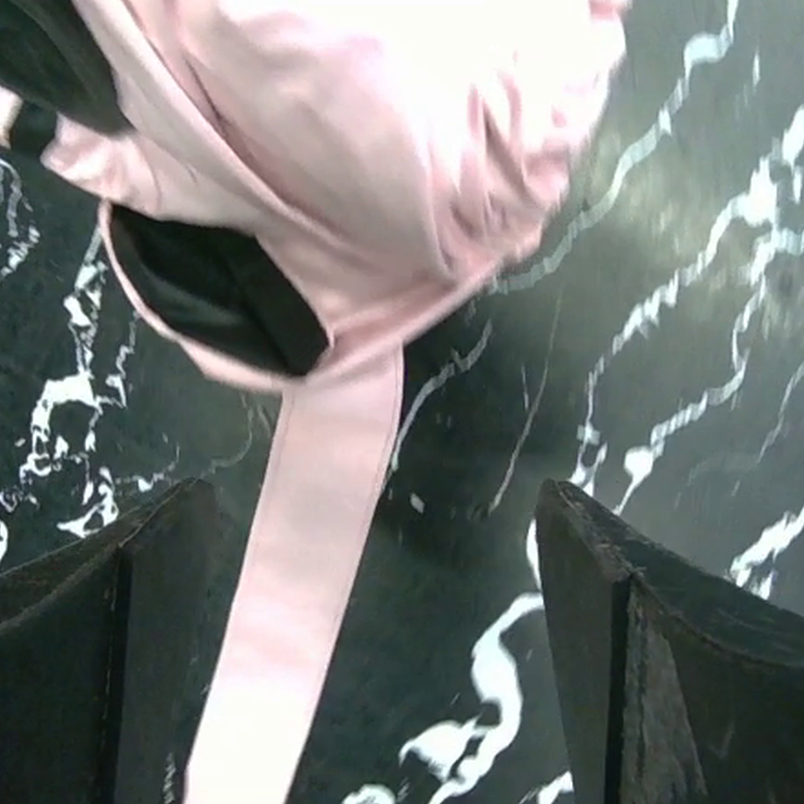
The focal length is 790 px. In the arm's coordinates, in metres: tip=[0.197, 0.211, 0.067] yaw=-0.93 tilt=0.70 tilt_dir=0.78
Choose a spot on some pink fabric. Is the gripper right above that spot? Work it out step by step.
Pink fabric: at (361, 93)
Spot straight below the gripper: (403, 433)
Offset right in the image: about 0.000 m
Offset up in the image: about 0.070 m
Image right, in the arm's axes = (cos(yaw), sin(yaw)) = (cos(-0.93), sin(-0.93)) = (0.598, -0.802)
Image up, in the arm's axes = (-sin(yaw), cos(yaw)) = (0.802, 0.598)
Move = offset right * image right + offset up * image up = 0.000 * (0.598, -0.802) + 0.070 * (0.802, 0.598) = (0.056, 0.042) m
Target = tip + move = (0.197, 0.211) + (0.056, 0.042) = (0.253, 0.253) m
Distance to move = sqrt(0.056^2 + 0.042^2) = 0.070 m
Lined up (within 0.02 m)? 0.070 >= 0.02, so no
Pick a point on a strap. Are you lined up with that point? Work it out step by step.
Strap: at (340, 418)
Spot straight below the gripper: (403, 433)
Offset right in the image: about -0.016 m
Offset up in the image: about 0.005 m
Image right, in the arm's axes = (cos(yaw), sin(yaw)) = (cos(-0.93), sin(-0.93)) = (0.598, -0.802)
Image up, in the arm's axes = (-sin(yaw), cos(yaw)) = (0.802, 0.598)
Move = offset right * image right + offset up * image up = -0.016 * (0.598, -0.802) + 0.005 * (0.802, 0.598) = (-0.006, 0.016) m
Target = tip + move = (0.197, 0.211) + (-0.006, 0.016) = (0.191, 0.227) m
Distance to move = sqrt((-0.006)^2 + 0.016^2) = 0.017 m
Lined up (within 0.02 m)? 0.017 < 0.02, so yes
